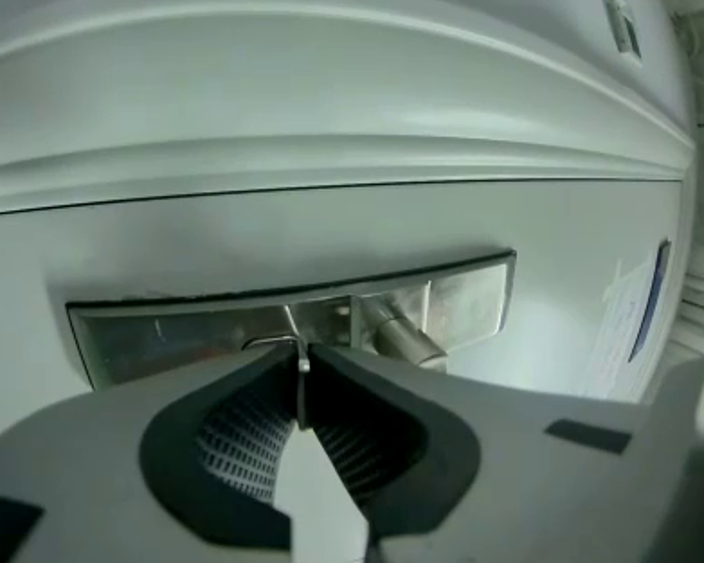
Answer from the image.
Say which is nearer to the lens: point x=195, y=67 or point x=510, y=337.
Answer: point x=195, y=67
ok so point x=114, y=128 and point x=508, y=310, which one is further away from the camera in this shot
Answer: point x=508, y=310
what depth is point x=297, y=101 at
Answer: ~11.6 cm
